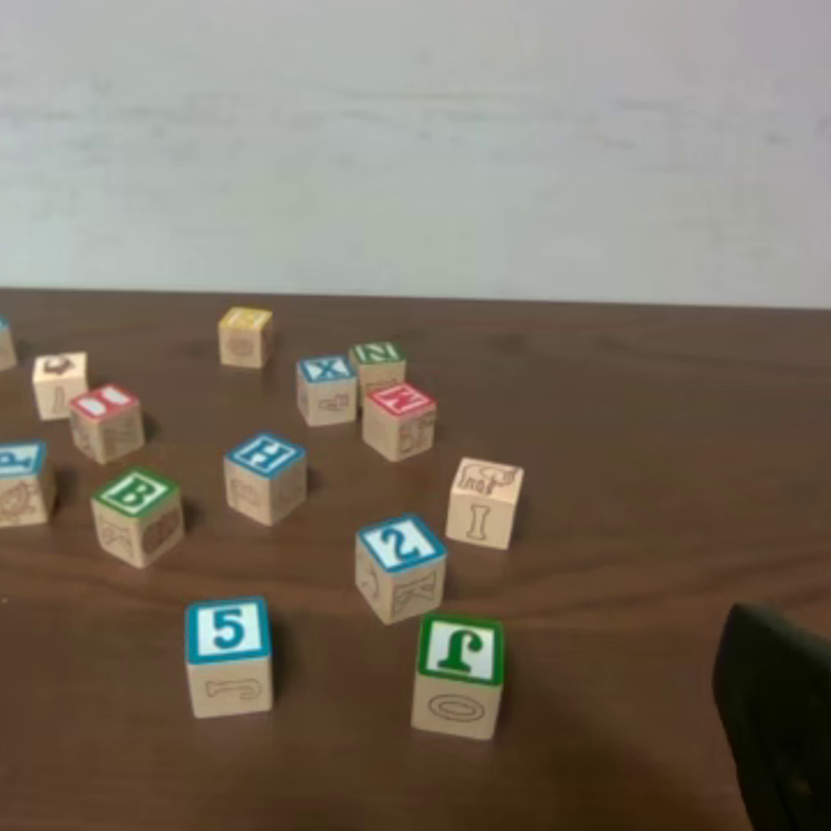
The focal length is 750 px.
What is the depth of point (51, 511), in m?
0.38
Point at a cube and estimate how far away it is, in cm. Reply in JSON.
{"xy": [227, 626], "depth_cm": 27.7}
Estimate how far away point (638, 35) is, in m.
0.50
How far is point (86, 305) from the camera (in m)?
0.60
